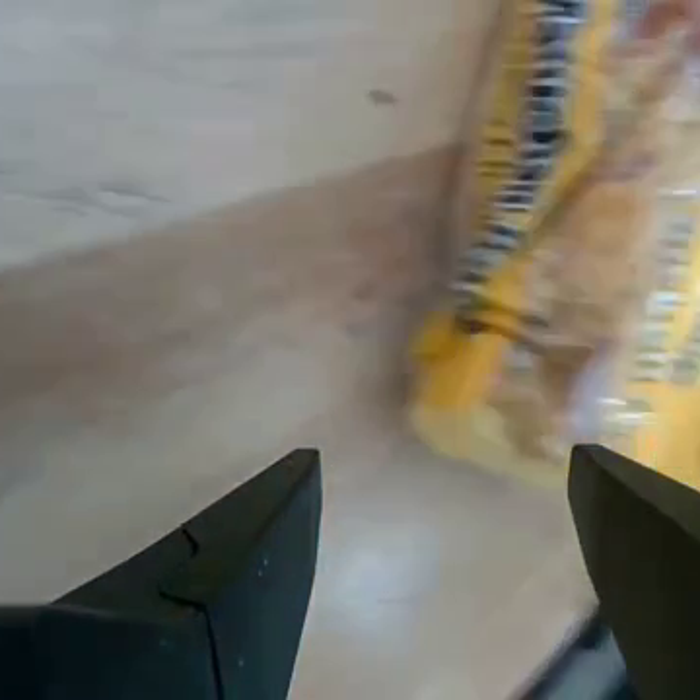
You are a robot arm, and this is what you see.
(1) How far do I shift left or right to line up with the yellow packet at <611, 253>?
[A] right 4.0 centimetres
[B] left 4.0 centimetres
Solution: A
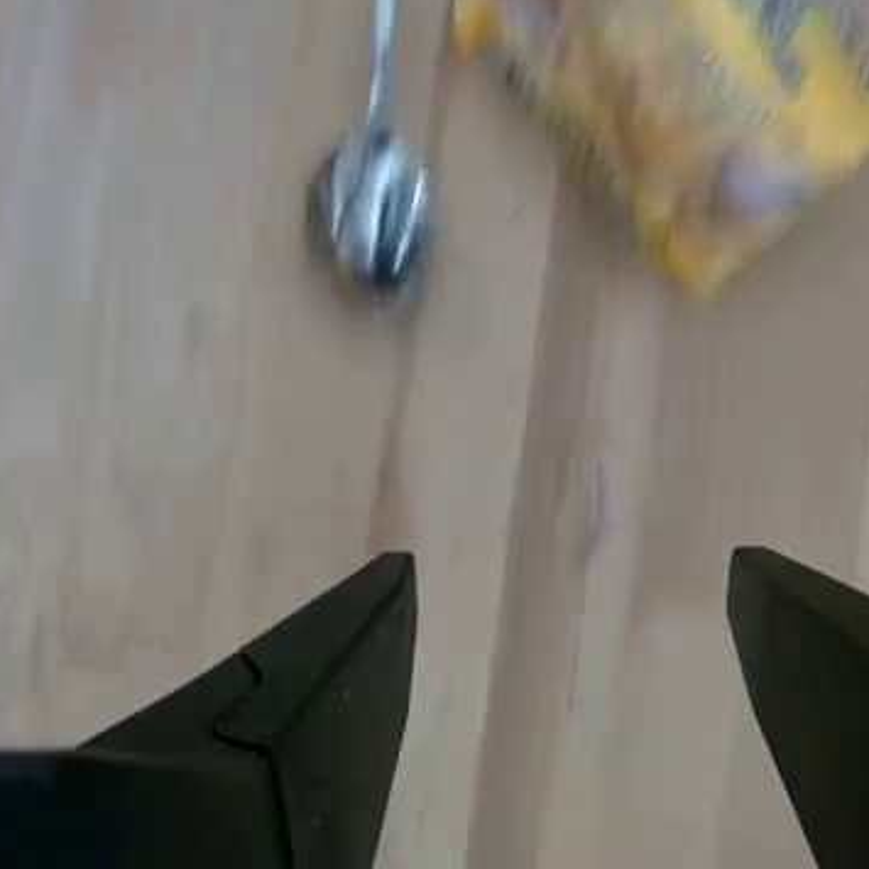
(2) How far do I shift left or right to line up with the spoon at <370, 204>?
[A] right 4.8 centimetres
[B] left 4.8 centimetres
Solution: B
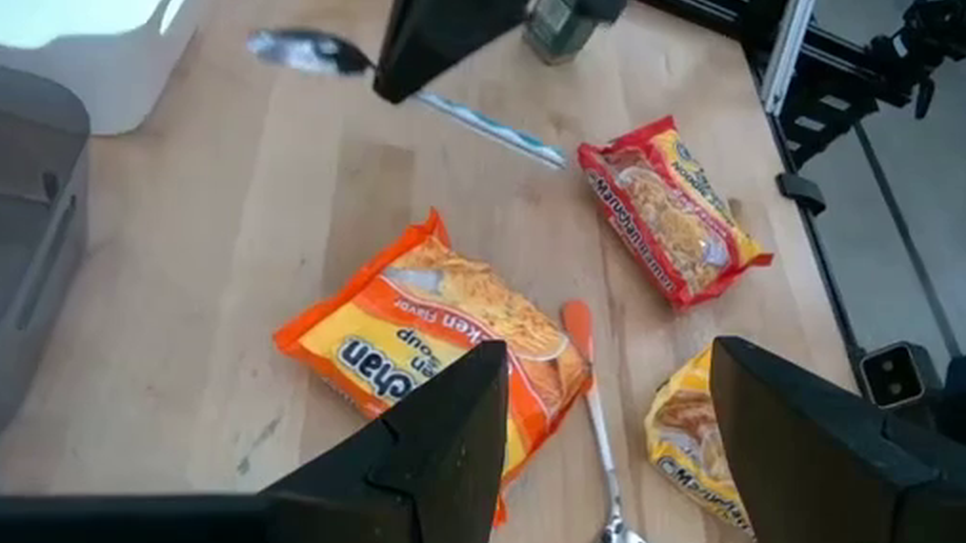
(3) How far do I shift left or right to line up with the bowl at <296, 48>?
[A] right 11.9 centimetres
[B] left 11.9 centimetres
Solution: B
